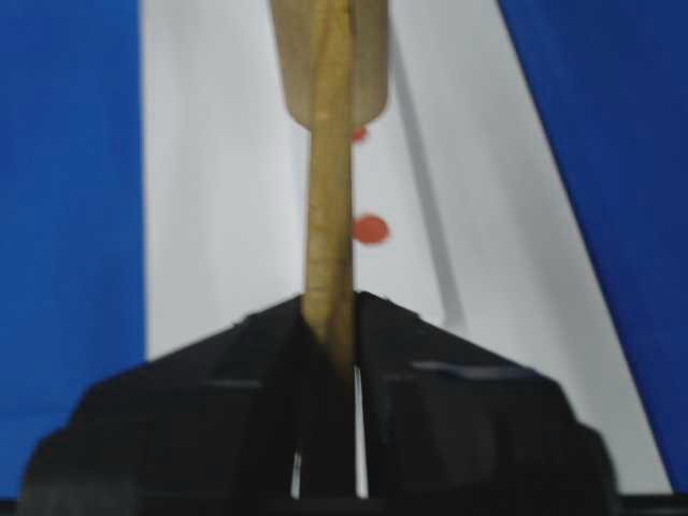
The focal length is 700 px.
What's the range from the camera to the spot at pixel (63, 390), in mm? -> 329 mm
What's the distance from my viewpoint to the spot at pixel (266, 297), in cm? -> 35.2 cm
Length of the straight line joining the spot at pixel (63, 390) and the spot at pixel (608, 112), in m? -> 0.341 m
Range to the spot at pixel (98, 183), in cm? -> 38.3 cm
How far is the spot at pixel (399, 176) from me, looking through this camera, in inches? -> 14.6 in
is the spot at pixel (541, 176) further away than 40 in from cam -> no
